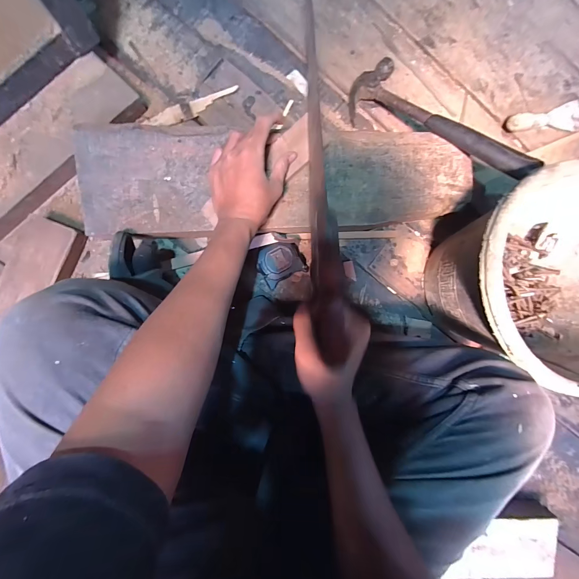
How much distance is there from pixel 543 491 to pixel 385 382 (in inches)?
20.25

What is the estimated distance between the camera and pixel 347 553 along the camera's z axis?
27.1cm

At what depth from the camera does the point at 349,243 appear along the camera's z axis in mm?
516

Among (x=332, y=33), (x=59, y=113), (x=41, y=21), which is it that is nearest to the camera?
(x=41, y=21)

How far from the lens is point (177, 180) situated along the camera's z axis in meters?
0.39

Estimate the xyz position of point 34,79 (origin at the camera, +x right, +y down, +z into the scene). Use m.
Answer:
(-0.342, -0.282, 0.389)

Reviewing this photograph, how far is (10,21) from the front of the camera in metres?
0.34

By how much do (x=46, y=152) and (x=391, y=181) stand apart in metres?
0.50

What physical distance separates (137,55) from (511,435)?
0.73 metres

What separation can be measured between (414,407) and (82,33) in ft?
2.11

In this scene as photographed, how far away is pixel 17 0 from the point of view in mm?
329

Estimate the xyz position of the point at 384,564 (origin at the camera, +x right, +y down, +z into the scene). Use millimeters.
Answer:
(85, 247, 260)

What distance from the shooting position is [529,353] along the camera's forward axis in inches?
12.98

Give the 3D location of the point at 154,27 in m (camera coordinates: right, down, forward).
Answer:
(-0.217, -0.421, 0.465)

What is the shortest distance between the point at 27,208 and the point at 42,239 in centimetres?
6.2

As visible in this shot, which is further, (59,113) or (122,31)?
(122,31)

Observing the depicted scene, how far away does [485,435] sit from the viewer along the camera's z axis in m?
0.31

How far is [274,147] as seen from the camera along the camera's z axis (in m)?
0.39

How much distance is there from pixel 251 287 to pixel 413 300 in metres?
0.29

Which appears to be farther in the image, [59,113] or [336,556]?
[59,113]

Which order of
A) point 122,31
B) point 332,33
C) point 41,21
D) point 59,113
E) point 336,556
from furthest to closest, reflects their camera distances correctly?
point 332,33
point 122,31
point 59,113
point 41,21
point 336,556

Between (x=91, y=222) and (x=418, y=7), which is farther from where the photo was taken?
(x=418, y=7)

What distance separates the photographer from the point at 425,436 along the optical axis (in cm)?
32.5
